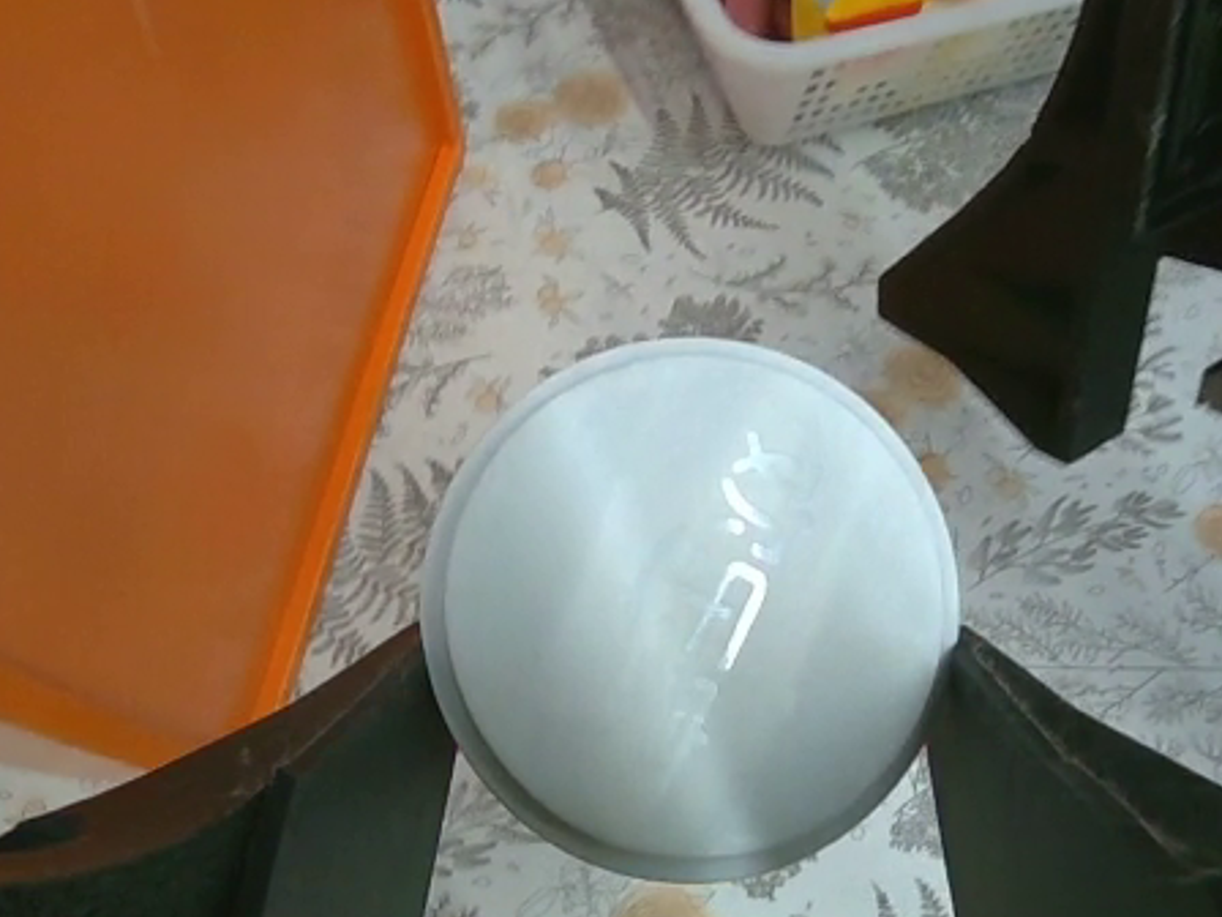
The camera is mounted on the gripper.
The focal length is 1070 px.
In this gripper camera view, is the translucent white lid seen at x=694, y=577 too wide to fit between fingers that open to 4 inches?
No
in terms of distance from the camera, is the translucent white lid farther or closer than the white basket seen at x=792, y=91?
closer
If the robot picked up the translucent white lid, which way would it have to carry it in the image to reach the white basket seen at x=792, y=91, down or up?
up
